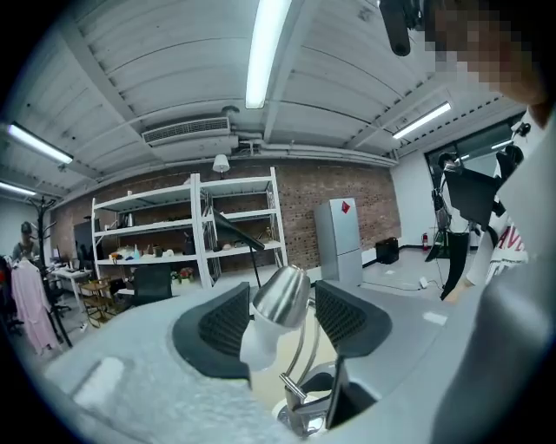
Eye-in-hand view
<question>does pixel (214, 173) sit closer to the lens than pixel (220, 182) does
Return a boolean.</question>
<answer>false</answer>
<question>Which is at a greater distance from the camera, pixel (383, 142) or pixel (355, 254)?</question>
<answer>pixel (383, 142)</answer>
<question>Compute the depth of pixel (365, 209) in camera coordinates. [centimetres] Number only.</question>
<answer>267</answer>
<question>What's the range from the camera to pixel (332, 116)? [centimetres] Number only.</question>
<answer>168</answer>
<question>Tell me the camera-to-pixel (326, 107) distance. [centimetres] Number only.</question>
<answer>151</answer>
